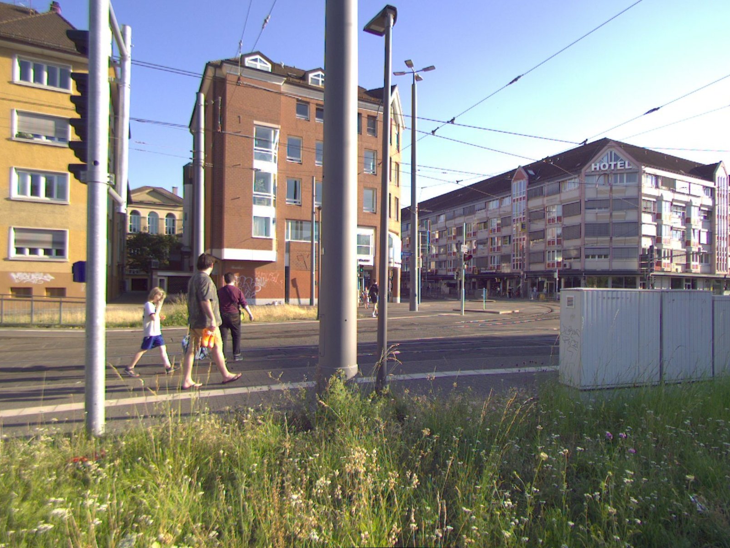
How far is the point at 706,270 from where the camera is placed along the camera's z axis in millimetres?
61741

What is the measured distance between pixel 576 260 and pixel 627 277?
36.9ft

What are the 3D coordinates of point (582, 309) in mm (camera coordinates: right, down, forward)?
(2415, 383, 4823)

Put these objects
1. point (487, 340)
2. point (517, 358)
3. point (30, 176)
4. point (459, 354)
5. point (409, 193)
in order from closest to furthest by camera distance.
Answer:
1. point (517, 358)
2. point (459, 354)
3. point (487, 340)
4. point (409, 193)
5. point (30, 176)

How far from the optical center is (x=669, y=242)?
2271 inches

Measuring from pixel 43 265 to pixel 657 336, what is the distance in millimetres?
32405

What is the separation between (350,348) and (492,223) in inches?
2680

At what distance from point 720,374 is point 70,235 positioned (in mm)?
32698

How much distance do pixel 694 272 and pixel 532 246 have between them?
21.7 metres

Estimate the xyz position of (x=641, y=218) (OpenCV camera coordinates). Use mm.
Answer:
(34960, -6775, 54622)

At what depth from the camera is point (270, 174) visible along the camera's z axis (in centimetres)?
3486

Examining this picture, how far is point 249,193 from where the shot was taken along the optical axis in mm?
33979

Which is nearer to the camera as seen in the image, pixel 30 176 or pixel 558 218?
pixel 30 176

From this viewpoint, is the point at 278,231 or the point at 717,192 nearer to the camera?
the point at 278,231

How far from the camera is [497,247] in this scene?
7298cm

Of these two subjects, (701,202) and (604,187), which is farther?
(701,202)

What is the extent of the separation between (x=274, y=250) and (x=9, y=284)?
1583 cm

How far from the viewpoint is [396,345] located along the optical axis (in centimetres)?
1033

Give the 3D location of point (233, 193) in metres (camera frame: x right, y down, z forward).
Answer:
(-9.50, -5.60, 33.51)

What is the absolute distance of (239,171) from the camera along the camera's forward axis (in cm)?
3371

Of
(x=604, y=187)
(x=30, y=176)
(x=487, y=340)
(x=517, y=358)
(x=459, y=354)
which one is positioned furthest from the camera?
(x=604, y=187)

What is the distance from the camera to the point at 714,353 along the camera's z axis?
5.40 metres

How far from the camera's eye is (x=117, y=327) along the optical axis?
14390 millimetres
